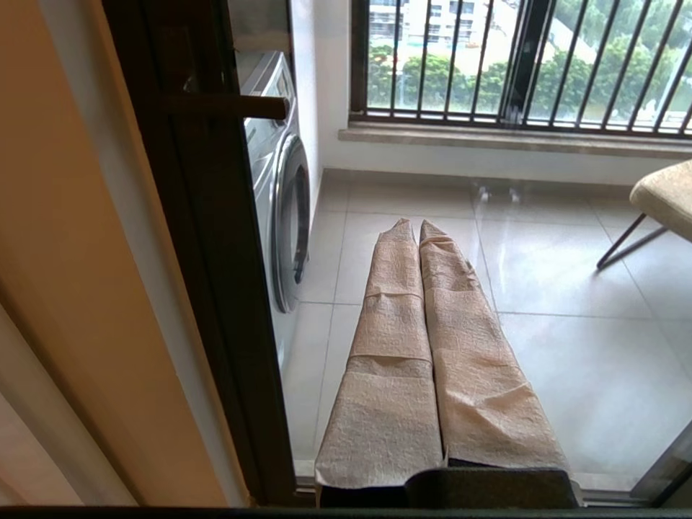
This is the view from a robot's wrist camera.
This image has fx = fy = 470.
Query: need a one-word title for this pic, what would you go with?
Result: Balcony
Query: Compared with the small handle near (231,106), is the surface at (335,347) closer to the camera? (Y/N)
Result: N
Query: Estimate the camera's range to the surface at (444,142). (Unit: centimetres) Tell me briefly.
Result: Around 216.1 centimetres.
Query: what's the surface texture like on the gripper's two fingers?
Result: Wrinkled, papery tan wrapping
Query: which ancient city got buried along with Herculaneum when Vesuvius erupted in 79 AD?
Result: Pompeii was buried in that eruption.
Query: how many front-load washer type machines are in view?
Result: There is one front-loading machine.
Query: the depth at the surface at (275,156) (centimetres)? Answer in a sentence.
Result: It's roughly 111.2 centimetres from the lens.
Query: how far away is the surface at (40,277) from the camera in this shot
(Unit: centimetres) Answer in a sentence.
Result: The surface at (40,277) sits about 60.4 centimetres away.
